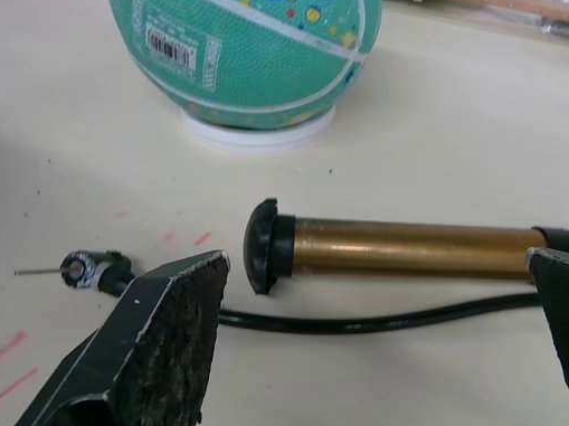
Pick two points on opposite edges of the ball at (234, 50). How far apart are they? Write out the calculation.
Actual span: about 15.0 cm
Opposite edges: (129, 50), (370, 50)
Span in pixels = 370 - 129 = 241 px
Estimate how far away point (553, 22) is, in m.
0.52
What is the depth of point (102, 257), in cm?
20.4
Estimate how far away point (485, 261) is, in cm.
22.3
